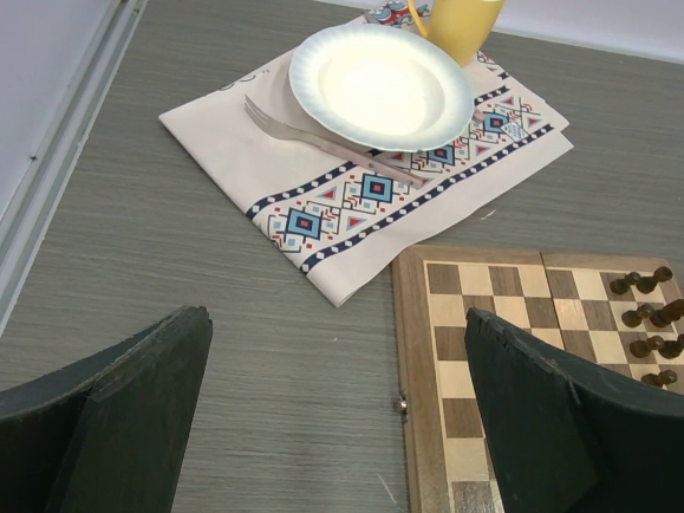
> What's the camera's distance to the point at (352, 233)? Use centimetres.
About 45.1 cm
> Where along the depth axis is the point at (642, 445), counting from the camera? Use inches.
About 2.4 in
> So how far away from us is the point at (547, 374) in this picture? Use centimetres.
About 9.0 cm
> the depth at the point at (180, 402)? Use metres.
About 0.122 m
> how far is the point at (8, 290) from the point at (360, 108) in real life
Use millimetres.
About 387 mm
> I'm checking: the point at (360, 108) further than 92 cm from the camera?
No
